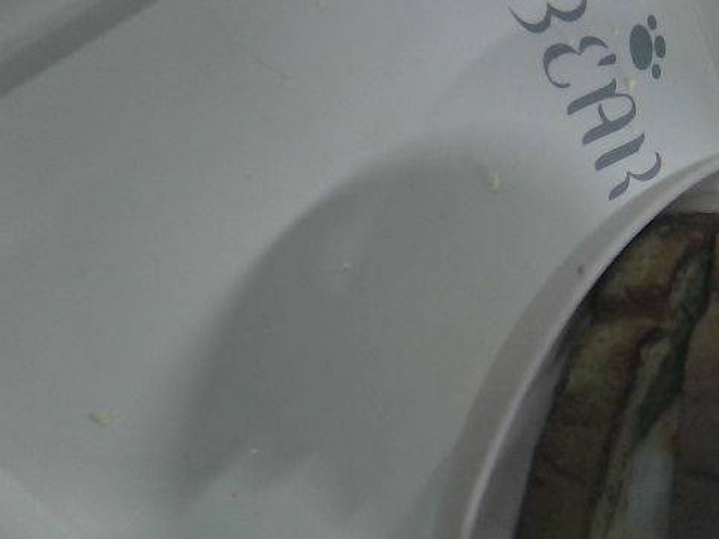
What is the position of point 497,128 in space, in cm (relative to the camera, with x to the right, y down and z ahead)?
(4.0, -4.1, 19.9)

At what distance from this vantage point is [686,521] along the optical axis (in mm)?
127

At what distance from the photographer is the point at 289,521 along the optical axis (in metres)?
0.172

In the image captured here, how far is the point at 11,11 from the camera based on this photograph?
13.2cm

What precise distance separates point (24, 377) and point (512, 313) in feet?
0.428

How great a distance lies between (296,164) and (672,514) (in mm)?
109

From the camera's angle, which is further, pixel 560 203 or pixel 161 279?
pixel 560 203

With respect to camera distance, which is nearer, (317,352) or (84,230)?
(84,230)

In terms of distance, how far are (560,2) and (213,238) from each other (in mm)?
132

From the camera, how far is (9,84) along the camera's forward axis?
13.4 centimetres

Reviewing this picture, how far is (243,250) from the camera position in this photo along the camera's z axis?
0.530 feet

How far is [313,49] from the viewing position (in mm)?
168

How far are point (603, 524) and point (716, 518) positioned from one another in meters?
0.023

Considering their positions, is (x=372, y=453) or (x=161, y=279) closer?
(x=161, y=279)

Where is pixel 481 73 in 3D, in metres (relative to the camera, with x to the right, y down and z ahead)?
(0.035, -0.056, 0.195)

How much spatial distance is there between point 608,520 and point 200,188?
4.34 inches

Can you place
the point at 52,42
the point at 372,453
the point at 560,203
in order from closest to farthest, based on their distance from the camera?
the point at 52,42 → the point at 372,453 → the point at 560,203

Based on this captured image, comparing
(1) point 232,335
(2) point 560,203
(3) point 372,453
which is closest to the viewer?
(1) point 232,335

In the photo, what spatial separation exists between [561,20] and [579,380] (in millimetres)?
119

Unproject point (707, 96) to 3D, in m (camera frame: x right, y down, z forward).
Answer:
(0.130, -0.065, 0.252)

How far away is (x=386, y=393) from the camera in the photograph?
0.184 metres

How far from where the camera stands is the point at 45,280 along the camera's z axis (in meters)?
0.140

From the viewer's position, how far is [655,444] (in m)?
0.138
